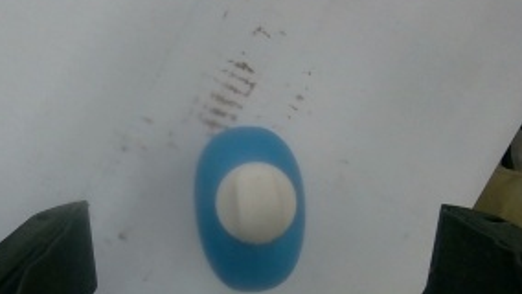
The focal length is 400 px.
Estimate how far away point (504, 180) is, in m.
0.475
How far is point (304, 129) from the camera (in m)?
0.348
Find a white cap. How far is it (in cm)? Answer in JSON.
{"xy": [256, 193], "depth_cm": 15.3}
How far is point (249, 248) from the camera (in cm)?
16.9
